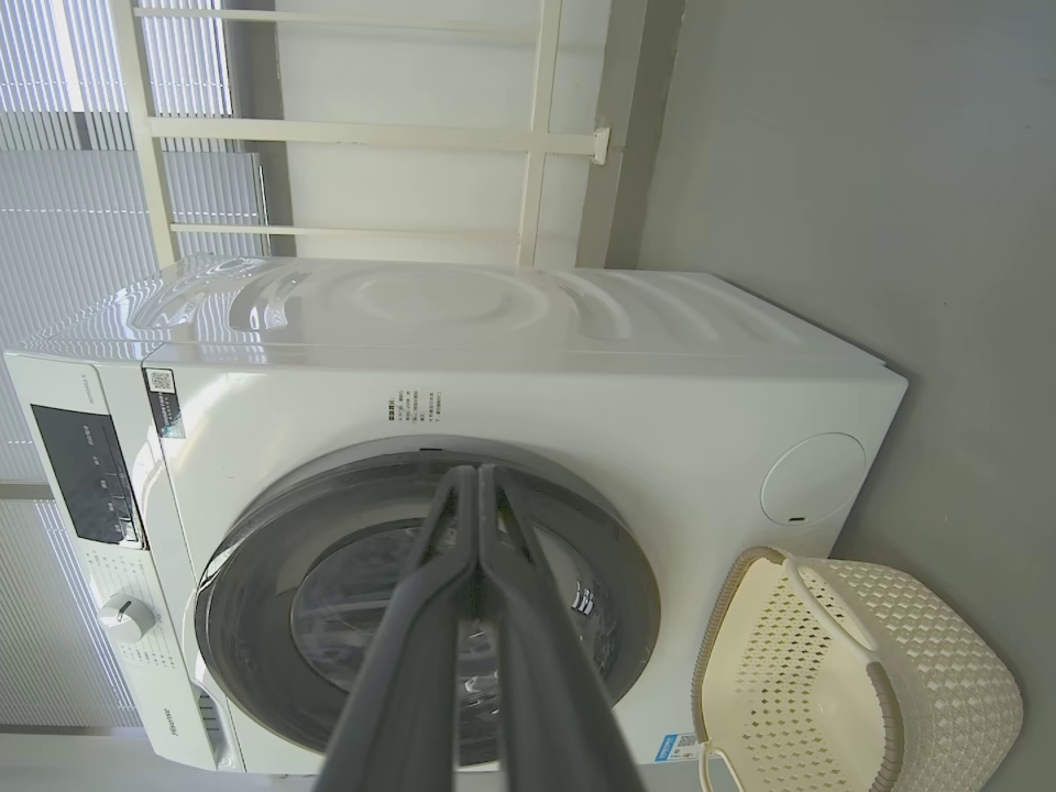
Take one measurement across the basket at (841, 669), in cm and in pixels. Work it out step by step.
Physical size ≈ 27.1 cm
Endpoints: (696, 669), (1007, 669)
Size in the image = 1007 − 696 = 311 px
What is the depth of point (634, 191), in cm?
109.6
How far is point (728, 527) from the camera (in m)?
0.52
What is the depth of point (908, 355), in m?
0.50
